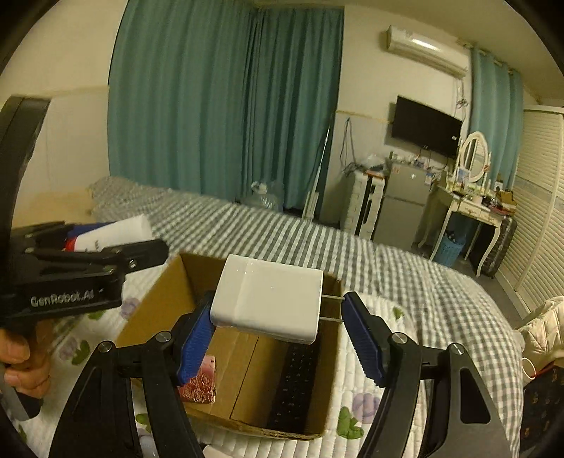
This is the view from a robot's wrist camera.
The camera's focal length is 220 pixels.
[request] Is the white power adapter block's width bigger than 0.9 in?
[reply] yes
